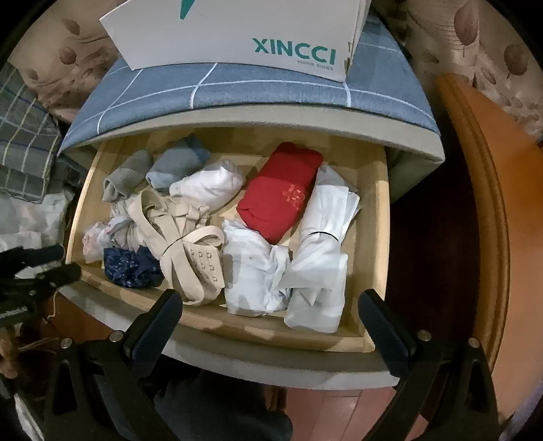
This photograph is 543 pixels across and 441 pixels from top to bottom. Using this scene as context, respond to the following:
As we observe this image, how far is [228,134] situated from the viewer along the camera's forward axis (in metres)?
0.270

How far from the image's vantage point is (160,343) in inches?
2.78

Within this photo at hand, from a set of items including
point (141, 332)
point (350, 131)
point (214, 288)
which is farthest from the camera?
point (214, 288)

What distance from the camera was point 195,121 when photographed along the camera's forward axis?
0.136m

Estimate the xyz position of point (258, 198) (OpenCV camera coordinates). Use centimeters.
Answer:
(-1.3, -2.1, 20.3)

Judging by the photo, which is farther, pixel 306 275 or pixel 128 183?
pixel 128 183

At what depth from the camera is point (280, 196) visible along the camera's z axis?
0.210 metres

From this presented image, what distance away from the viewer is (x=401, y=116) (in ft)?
0.414

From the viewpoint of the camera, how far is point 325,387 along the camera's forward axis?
0.104 m

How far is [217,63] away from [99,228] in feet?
0.808

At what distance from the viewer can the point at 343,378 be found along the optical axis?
105 mm

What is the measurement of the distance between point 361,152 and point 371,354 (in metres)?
0.216

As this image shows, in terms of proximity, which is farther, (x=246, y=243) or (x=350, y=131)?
(x=246, y=243)

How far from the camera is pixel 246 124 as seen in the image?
13.4 cm

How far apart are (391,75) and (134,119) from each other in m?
0.246

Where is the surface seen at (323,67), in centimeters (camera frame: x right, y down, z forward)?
(4.0, -11.9, 12.9)

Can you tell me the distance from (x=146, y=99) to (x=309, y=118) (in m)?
0.154

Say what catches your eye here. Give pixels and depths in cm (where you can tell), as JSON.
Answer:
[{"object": "beige bra", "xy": [190, 258], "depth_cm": 18.1}, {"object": "wooden drawer", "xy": [374, 210], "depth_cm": 18.2}, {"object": "blue checked cloth", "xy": [237, 91], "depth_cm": 13.7}, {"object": "white XINCCI box", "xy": [237, 33]}]
